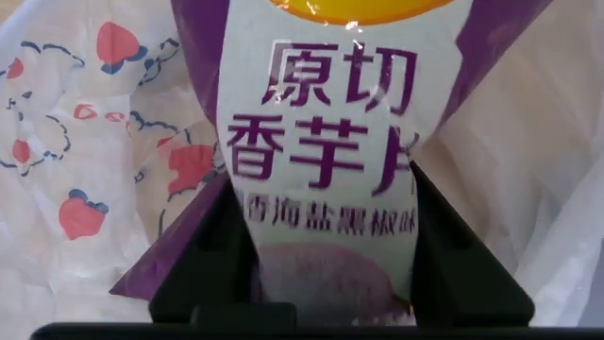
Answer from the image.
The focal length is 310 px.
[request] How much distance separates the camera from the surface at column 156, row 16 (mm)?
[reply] 182 millimetres.
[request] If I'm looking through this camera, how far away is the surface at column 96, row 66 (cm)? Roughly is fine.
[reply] 18 centimetres.
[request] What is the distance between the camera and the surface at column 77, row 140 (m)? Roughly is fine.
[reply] 0.17 metres.
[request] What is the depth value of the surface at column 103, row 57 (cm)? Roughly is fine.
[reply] 18 centimetres.
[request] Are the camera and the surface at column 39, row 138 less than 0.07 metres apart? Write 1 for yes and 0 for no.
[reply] 0
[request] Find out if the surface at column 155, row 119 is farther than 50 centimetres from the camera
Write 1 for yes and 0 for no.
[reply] 0
